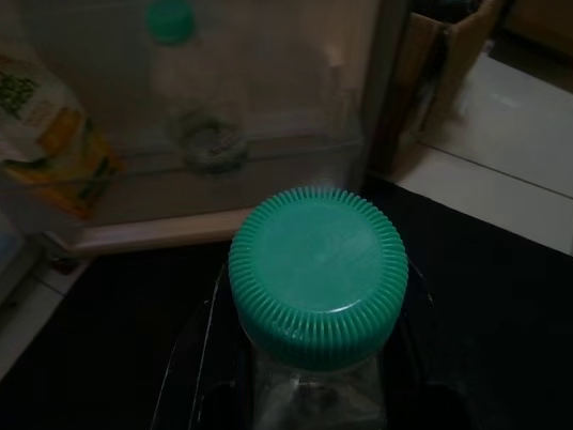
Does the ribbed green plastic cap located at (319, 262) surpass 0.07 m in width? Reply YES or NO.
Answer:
NO
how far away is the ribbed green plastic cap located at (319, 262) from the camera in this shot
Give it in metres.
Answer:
0.072 m from the camera.
